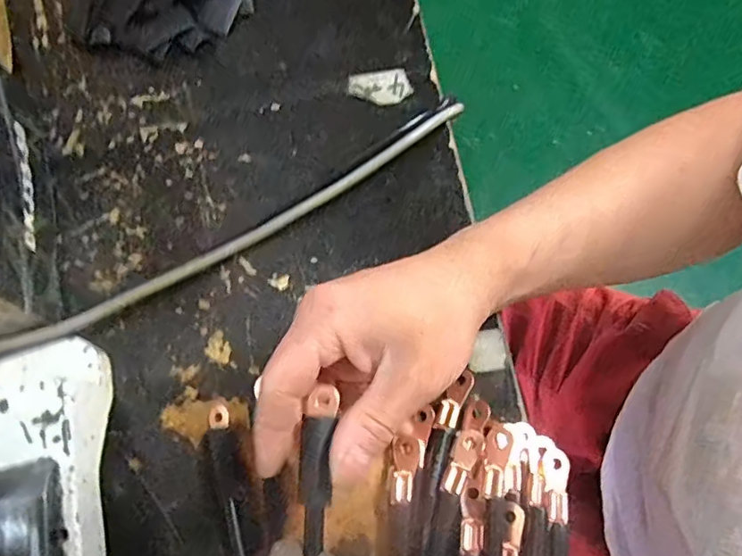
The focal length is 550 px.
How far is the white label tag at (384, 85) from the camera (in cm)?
35.8
